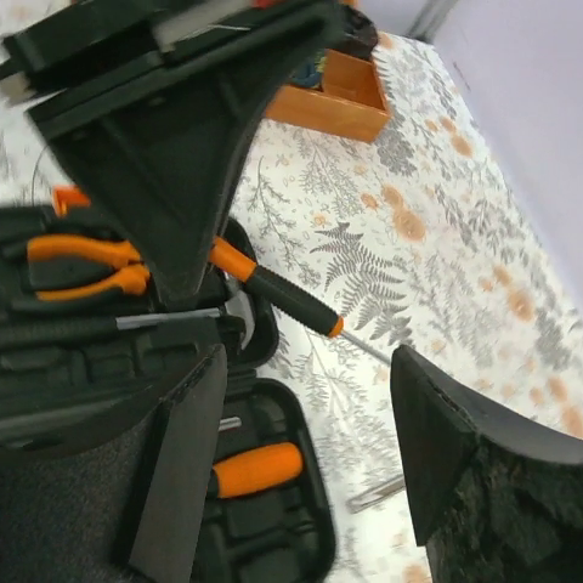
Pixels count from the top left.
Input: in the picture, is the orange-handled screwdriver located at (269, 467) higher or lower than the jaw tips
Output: lower
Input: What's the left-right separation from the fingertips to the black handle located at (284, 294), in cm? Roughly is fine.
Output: left by 1cm
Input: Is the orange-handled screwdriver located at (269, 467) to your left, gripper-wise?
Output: yes
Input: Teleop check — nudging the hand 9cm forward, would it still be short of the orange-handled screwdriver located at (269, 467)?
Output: no
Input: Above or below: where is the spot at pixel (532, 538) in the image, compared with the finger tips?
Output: below
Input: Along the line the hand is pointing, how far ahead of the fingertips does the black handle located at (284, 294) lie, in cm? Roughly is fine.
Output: 5cm
